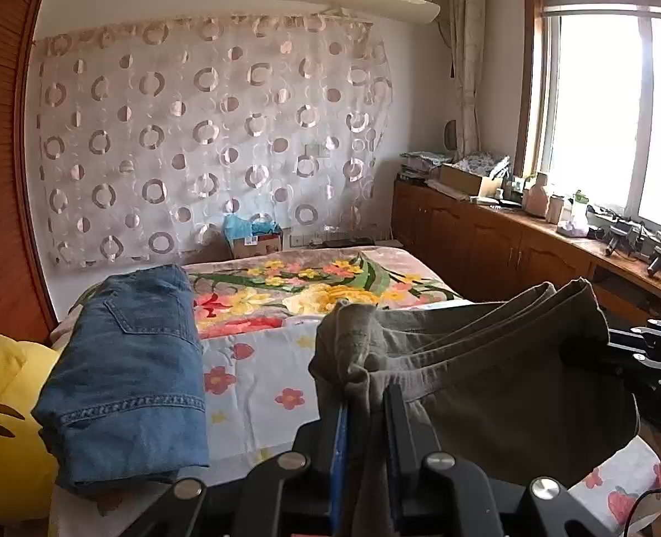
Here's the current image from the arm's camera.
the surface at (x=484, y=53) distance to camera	180.3 cm
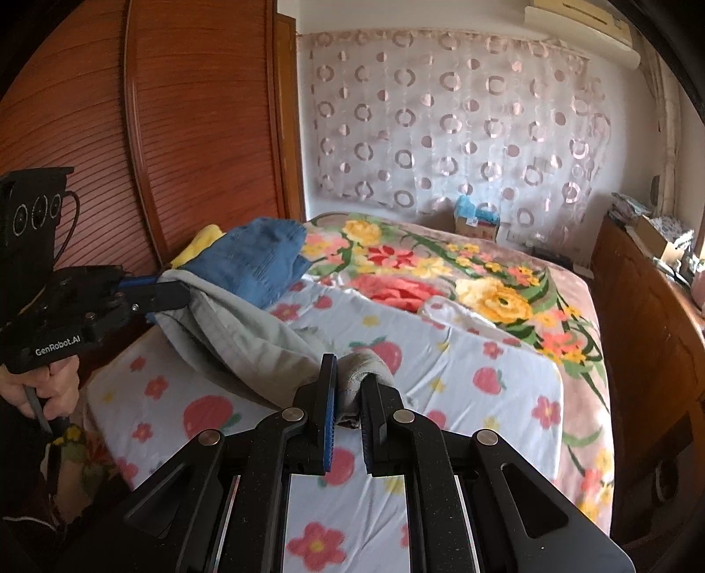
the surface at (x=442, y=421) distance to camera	28.7 cm
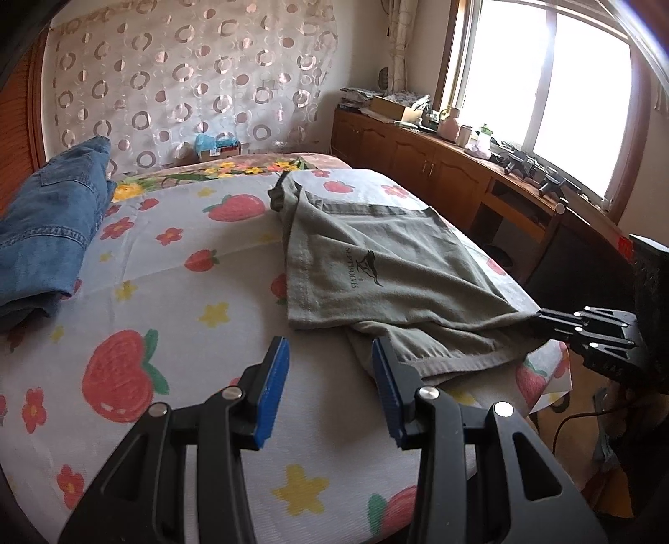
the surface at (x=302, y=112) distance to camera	176.6 cm
